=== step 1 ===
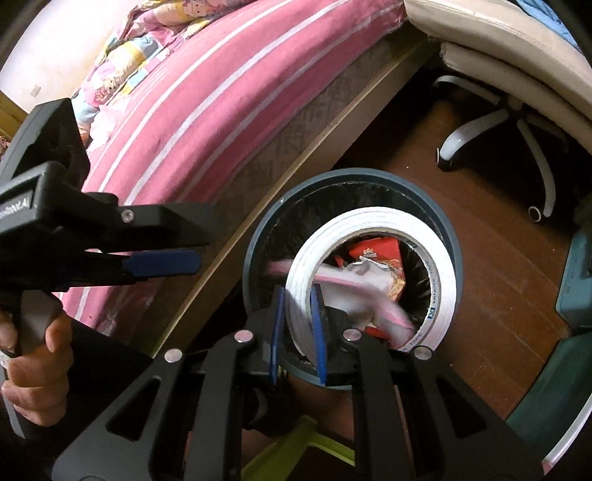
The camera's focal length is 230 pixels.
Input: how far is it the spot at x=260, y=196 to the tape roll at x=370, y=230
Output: approximately 11.8 inches
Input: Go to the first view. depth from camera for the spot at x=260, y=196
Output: approximately 15.4 inches
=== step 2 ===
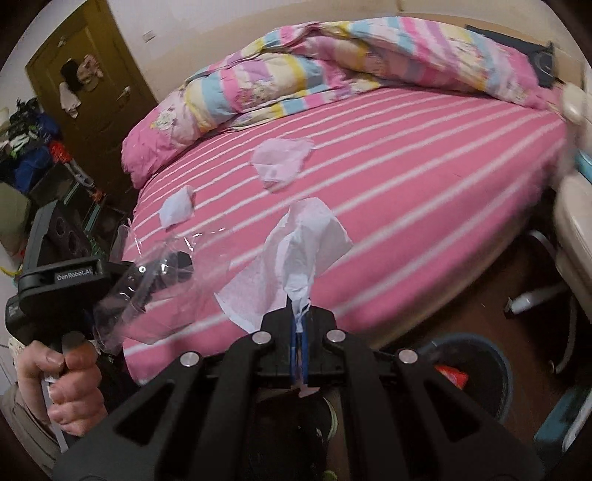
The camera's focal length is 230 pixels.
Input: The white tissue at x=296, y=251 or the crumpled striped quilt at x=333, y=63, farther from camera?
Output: the crumpled striped quilt
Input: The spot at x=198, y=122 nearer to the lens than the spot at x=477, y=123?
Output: no
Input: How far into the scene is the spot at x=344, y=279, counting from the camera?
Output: approximately 11.7 inches
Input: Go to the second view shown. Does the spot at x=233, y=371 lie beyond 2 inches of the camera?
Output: yes
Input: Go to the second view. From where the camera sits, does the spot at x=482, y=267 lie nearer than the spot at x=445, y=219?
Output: no
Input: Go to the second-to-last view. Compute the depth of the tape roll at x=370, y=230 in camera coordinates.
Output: approximately 4.6 inches
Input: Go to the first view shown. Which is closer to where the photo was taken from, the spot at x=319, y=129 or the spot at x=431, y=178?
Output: the spot at x=319, y=129
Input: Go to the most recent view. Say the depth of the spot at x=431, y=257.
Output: approximately 11.9 inches
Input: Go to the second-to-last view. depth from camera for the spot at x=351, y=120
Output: approximately 16.3 inches
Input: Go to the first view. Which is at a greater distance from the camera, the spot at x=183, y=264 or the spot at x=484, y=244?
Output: the spot at x=484, y=244
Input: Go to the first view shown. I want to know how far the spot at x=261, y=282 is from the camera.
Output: approximately 12.2 inches
